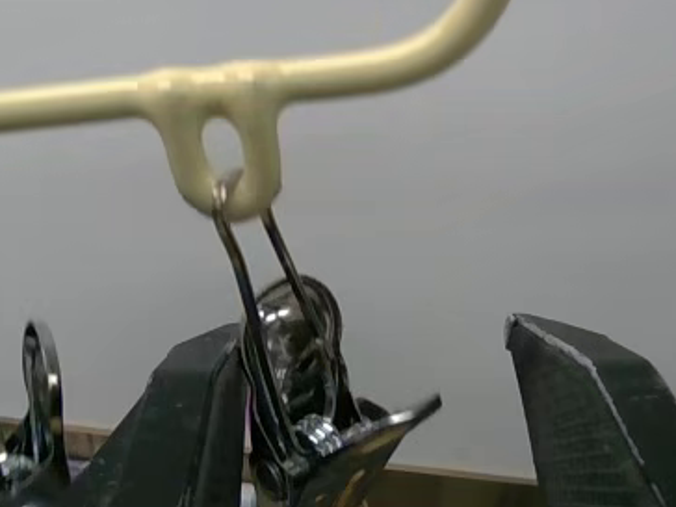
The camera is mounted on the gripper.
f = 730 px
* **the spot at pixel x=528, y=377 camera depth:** 99 millimetres
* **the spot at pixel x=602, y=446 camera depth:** 75 millimetres
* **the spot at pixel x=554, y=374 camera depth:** 89 millimetres
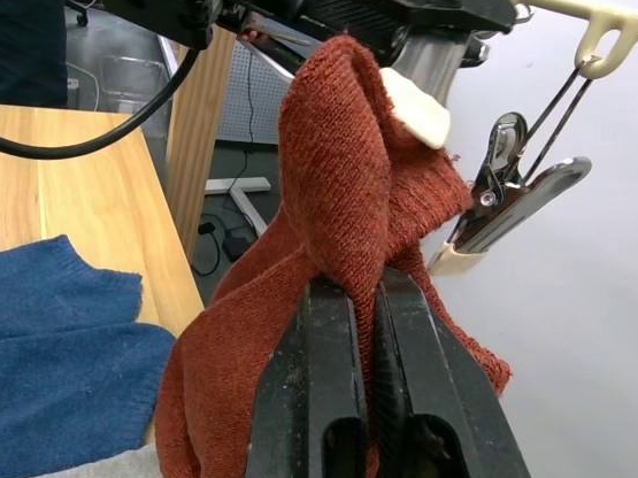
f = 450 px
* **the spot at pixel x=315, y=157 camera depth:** 79 millimetres
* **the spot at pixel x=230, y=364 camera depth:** 118 millimetres
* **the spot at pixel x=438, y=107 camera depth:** 107 millimetres
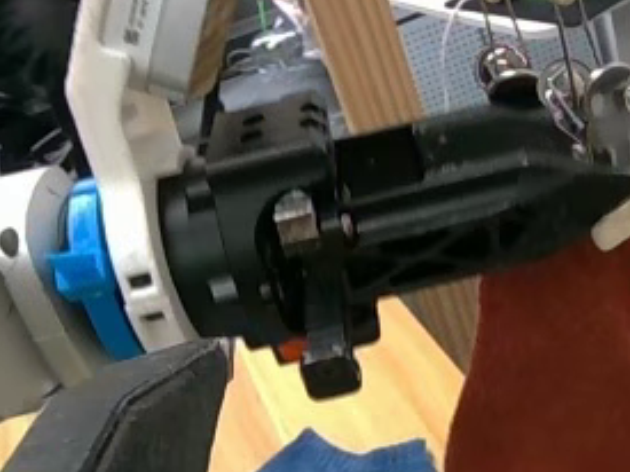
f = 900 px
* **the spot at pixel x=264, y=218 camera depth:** 223 millimetres
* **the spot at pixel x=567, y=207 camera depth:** 220 millimetres
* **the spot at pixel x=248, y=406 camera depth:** 595 millimetres
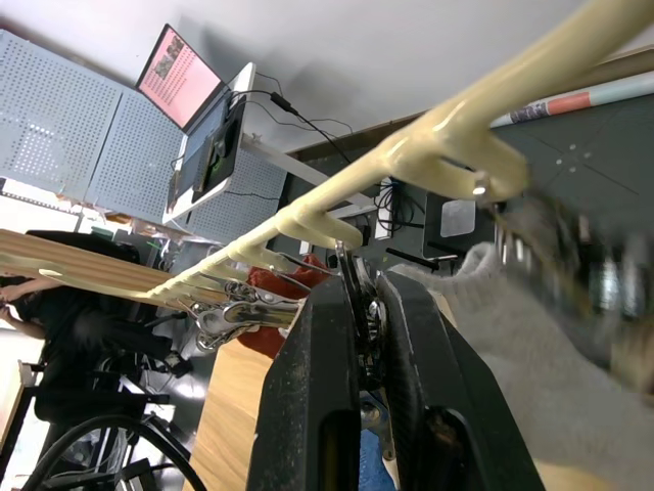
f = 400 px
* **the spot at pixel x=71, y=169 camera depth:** 1544 millimetres
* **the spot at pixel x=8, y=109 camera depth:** 1399 millimetres
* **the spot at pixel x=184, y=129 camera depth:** 1527 millimetres
